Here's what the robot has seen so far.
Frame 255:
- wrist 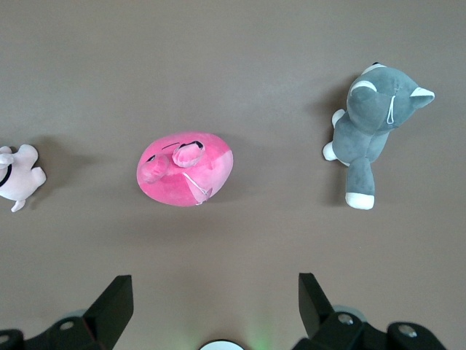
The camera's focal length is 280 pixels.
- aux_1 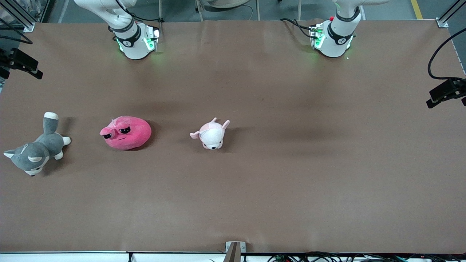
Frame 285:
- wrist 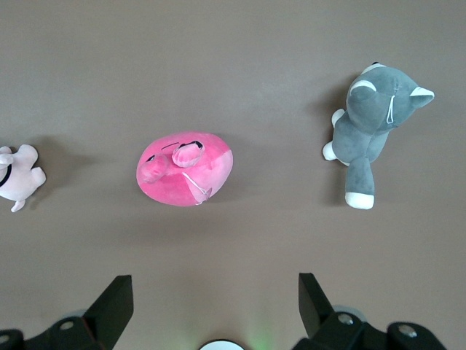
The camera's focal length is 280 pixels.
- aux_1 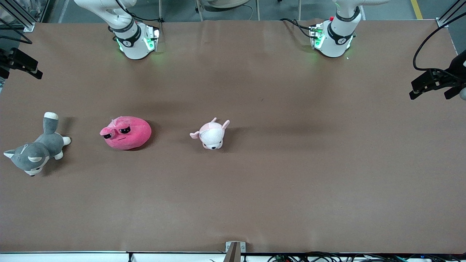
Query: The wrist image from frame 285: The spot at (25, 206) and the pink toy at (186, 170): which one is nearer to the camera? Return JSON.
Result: {"estimate": "pink toy at (186, 170)"}
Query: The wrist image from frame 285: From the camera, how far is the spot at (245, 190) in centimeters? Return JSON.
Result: {"estimate_cm": 64.6}
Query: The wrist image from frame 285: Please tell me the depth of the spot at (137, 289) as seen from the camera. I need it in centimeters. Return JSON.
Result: {"estimate_cm": 68.7}
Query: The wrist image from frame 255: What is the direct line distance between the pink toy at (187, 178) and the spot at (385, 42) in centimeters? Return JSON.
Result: {"estimate_cm": 50.5}
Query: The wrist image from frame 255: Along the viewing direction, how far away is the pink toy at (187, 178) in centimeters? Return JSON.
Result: {"estimate_cm": 49.2}
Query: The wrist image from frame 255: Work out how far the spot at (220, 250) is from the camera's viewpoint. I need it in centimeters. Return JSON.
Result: {"estimate_cm": 66.9}
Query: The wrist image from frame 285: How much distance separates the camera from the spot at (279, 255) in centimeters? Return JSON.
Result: {"estimate_cm": 67.0}
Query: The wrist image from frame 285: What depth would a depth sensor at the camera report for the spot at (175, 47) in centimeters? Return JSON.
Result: {"estimate_cm": 59.9}
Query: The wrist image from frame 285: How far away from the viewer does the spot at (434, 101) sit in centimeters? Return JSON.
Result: {"estimate_cm": 60.9}
